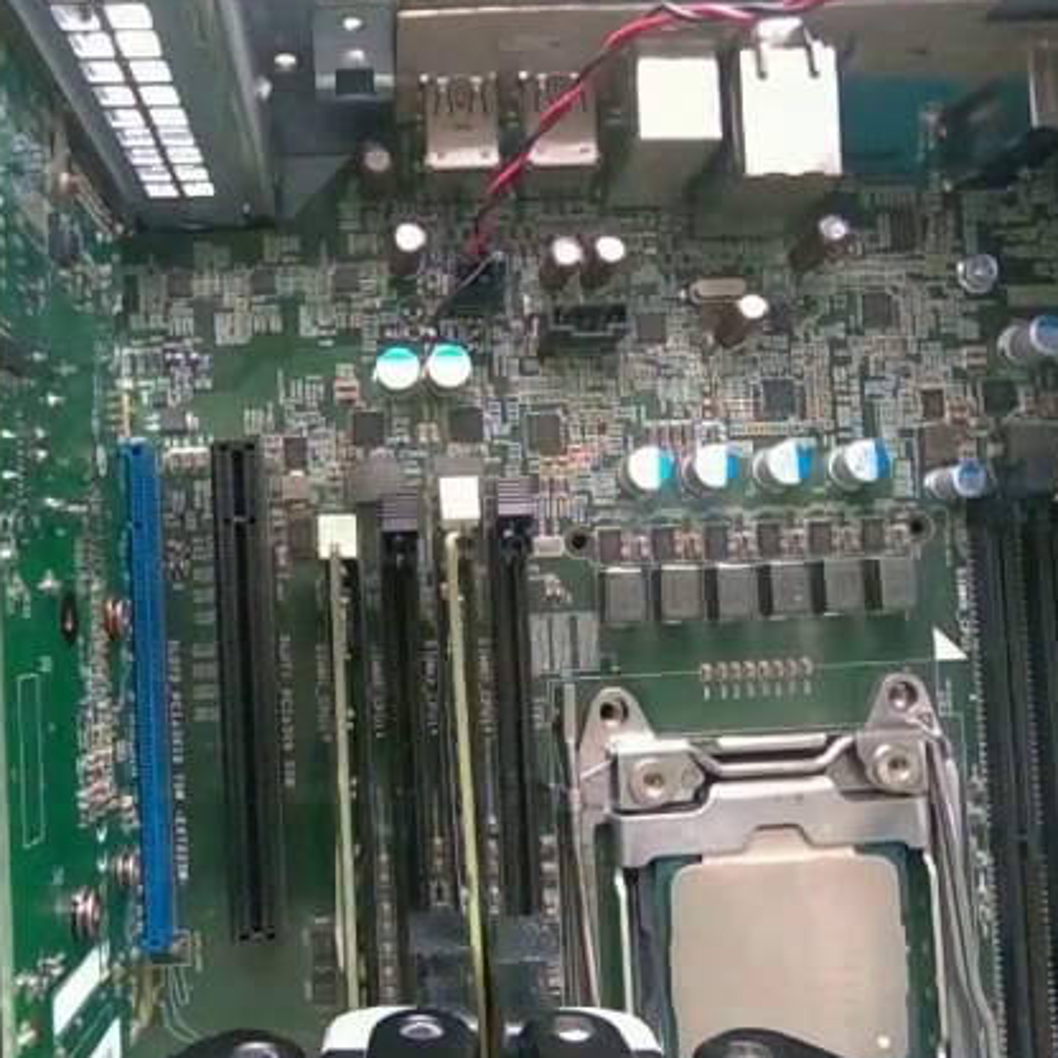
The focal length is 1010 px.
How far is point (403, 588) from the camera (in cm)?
18.5
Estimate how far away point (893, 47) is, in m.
0.17
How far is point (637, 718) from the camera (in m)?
0.19
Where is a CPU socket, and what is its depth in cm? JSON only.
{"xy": [792, 929], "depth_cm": 18.3}
